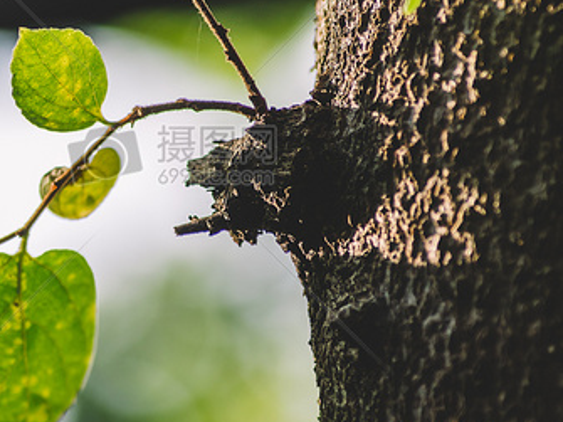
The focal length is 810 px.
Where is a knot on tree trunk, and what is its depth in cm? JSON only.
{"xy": [291, 175], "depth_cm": 18.2}
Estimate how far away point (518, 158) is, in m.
0.151
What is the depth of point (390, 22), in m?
0.178
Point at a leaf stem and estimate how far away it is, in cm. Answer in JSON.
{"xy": [91, 152], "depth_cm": 21.1}
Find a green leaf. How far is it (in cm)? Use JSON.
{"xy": [12, 345], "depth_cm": 19.3}
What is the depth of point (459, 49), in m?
0.162
